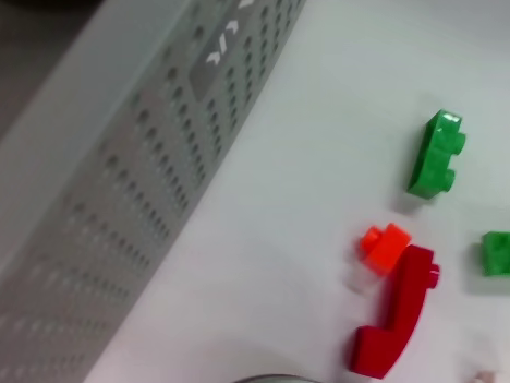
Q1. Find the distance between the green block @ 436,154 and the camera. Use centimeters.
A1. 25 centimeters.

